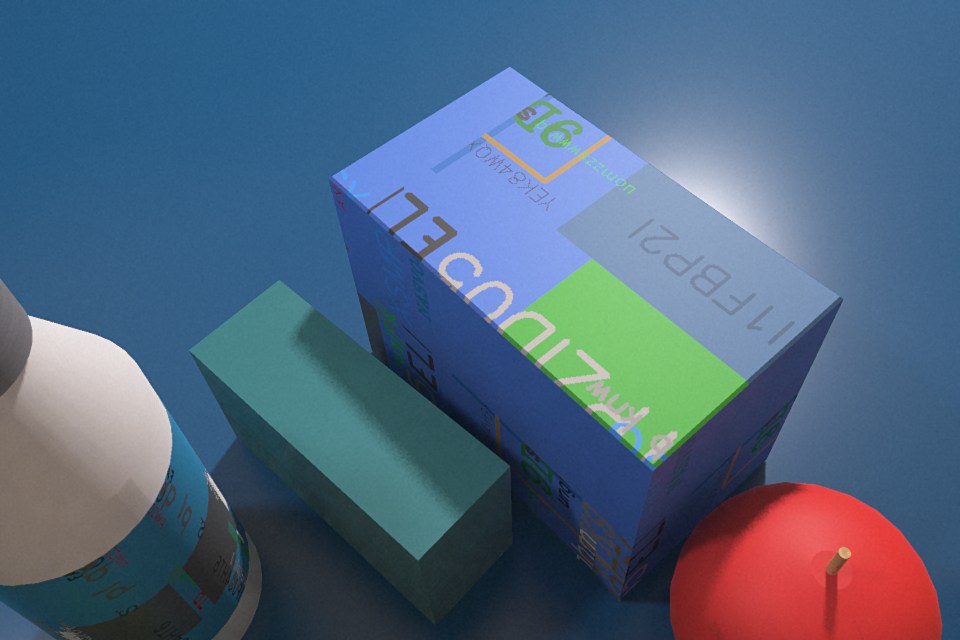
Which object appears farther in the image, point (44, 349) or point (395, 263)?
point (395, 263)

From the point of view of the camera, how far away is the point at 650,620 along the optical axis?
0.25 meters

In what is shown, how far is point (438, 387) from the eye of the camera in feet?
0.89

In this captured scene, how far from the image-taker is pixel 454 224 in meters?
0.23

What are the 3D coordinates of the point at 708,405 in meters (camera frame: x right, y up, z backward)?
(0.049, -0.018, -0.193)

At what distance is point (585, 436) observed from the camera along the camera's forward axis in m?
0.20

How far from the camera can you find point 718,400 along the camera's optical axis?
0.636ft

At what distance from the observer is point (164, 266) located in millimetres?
331

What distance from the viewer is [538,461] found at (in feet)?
0.78

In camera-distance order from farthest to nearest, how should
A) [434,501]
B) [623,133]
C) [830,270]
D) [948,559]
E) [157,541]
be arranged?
[623,133], [830,270], [948,559], [434,501], [157,541]

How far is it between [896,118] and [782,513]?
218 mm

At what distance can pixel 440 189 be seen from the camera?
233 mm

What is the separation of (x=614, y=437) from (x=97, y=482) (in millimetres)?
103

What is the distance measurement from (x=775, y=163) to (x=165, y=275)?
0.767ft

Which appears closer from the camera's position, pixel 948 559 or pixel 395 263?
pixel 395 263

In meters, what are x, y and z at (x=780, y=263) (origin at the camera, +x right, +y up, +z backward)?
(0.071, 0.013, -0.215)

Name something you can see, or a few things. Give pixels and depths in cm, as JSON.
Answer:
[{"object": "block", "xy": [361, 448], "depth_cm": 22.8}]

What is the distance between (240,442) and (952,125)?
29.6 cm
